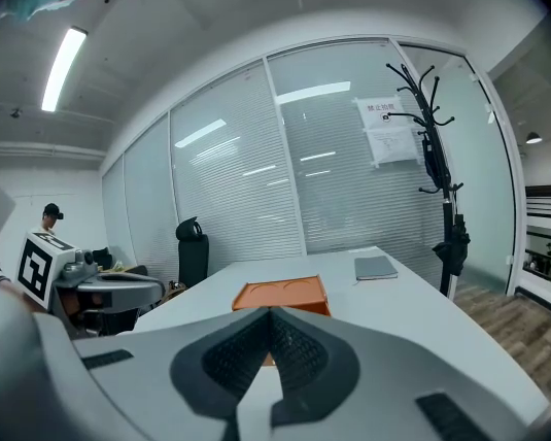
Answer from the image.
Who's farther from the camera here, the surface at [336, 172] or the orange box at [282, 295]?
The surface at [336, 172] is further.
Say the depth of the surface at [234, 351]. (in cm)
Approximately 5.9 centimetres.
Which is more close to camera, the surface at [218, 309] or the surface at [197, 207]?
The nearer one is the surface at [218, 309].
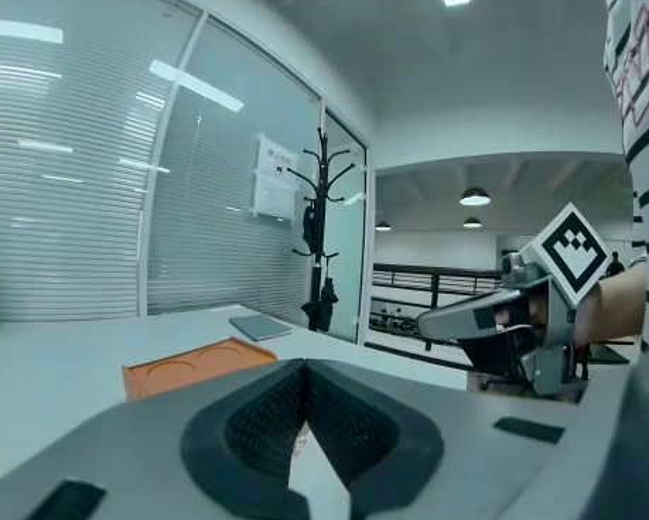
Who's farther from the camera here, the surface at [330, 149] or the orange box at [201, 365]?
The surface at [330, 149] is further.
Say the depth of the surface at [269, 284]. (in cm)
Approximately 125.9 centimetres.
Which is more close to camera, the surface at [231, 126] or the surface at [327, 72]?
The nearer one is the surface at [231, 126].
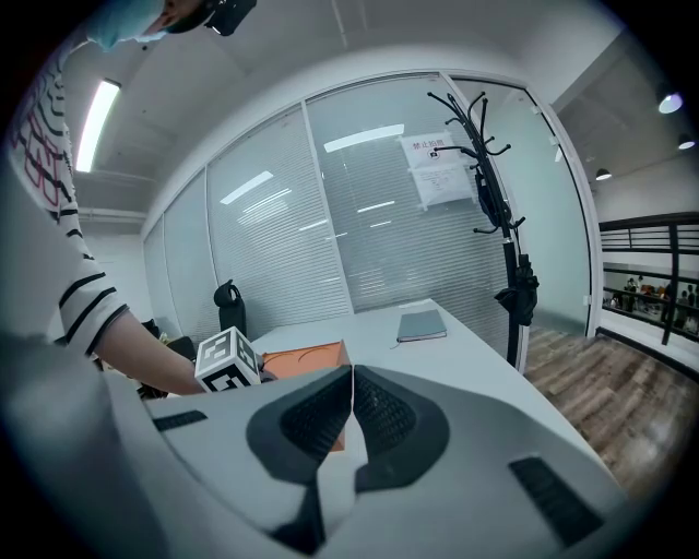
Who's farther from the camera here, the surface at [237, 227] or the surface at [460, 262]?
The surface at [237, 227] is further.
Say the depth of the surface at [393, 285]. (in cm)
Approximately 92.4 centimetres.
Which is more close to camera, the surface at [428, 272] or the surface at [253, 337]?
The nearer one is the surface at [428, 272].
